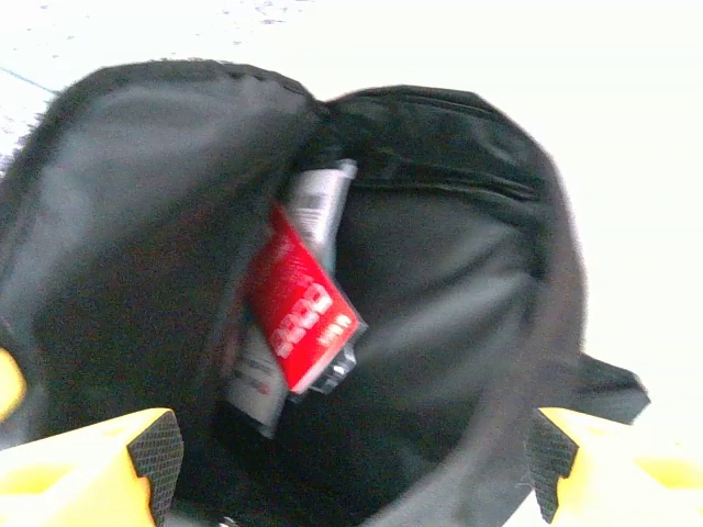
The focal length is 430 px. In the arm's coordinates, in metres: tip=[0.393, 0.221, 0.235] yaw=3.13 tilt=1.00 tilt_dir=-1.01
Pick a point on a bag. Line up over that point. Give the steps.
Bag: at (428, 428)
Going straight down, the gripper lands at: (595, 421)
Offset right in the picture ≈ -0.096 m
Offset up in the picture ≈ -0.003 m
Picture right, in the arm's axes = (cos(yaw), sin(yaw)) = (cos(3.13), sin(3.13)) = (-1.000, 0.012)
Picture up, in the arm's axes = (-sin(yaw), cos(yaw)) = (-0.012, -1.000)
Move = offset right * picture right + offset up * picture up = -0.096 * (-1.000, 0.012) + (-0.003) * (-0.012, -1.000) = (0.096, 0.002) m
Goal = tip + move = (0.393, 0.221) + (0.096, 0.002) = (0.489, 0.223) m
Distance to move = sqrt(0.096^2 + 0.002^2) = 0.096 m
Lined up already (within 0.02 m)? 0.096 >= 0.02, so no
